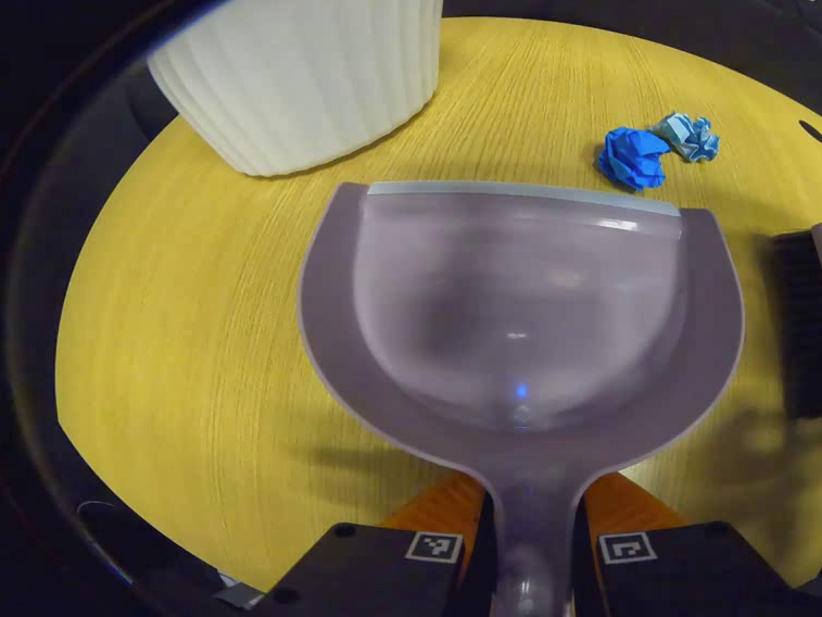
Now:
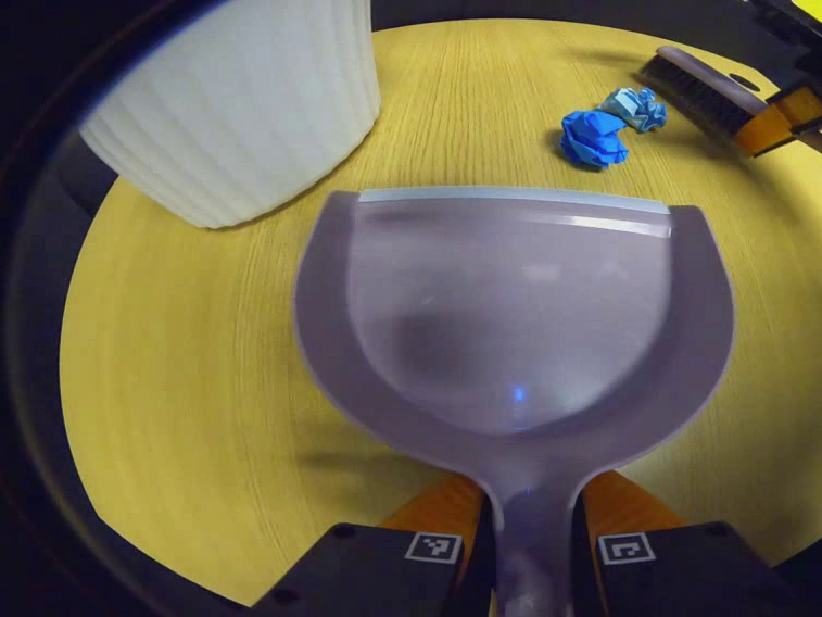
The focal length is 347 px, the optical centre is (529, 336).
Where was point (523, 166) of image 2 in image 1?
[557, 172]
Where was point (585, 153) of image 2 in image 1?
[621, 171]
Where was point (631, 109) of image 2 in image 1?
[682, 135]
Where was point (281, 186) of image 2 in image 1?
[320, 149]
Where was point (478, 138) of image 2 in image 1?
[521, 137]
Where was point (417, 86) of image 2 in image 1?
[478, 76]
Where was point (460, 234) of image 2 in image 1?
[472, 226]
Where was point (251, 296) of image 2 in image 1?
[266, 246]
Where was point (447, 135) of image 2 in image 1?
[492, 129]
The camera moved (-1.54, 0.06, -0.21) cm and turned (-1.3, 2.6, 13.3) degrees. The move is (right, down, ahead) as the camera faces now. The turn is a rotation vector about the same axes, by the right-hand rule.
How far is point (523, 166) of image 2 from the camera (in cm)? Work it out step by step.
Match in image 1: (557, 172)
Lens distortion: too large to triangulate
Depth ≈ 19.3 cm
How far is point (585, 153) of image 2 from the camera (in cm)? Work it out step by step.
Match in image 1: (621, 171)
Lens distortion: too large to triangulate
Depth ≈ 18.4 cm
